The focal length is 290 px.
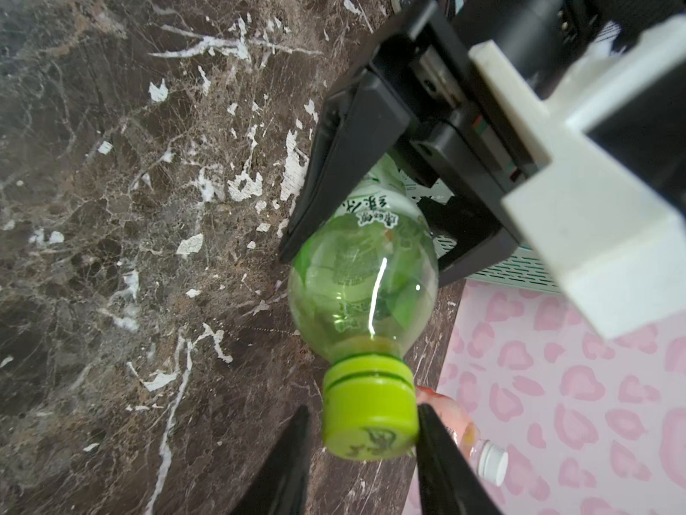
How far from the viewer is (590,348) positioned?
0.493 meters

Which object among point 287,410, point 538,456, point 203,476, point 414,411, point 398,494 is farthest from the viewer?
point 398,494

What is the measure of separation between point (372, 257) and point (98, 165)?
0.221m

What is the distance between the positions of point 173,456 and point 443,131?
32.4 centimetres

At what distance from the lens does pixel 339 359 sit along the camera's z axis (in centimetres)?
9.3

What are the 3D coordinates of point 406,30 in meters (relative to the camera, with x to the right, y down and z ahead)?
(0.020, -0.067, 0.090)

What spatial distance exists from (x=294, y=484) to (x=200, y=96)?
0.274 metres

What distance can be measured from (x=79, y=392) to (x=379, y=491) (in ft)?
1.547

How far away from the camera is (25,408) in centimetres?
20.4

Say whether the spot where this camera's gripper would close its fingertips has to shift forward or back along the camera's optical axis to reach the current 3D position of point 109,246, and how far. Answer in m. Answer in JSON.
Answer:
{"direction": "forward", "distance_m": 0.128}

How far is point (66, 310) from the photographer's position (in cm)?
21.1

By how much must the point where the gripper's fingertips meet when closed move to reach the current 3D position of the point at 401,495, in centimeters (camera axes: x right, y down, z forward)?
(10.6, 37.6, 45.0)

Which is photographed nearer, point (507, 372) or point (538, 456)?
point (538, 456)

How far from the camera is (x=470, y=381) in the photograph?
601mm

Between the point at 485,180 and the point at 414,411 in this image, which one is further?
the point at 485,180

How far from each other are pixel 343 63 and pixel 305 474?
38.0cm

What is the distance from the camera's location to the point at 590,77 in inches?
2.72

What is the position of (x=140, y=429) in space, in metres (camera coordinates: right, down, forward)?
(-0.165, 0.132, 0.248)

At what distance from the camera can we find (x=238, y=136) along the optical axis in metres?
0.276

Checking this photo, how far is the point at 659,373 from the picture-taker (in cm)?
42.8

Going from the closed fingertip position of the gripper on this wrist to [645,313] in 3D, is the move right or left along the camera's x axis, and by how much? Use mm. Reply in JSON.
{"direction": "right", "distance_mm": 57}

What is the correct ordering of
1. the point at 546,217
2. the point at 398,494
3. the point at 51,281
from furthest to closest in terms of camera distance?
the point at 398,494 → the point at 51,281 → the point at 546,217

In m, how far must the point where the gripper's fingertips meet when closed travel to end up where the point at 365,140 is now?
0.089

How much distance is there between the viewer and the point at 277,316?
32.2cm

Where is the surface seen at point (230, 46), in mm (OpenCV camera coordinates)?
(-98, -174, 263)

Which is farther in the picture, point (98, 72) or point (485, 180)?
point (98, 72)

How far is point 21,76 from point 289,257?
20.7 cm
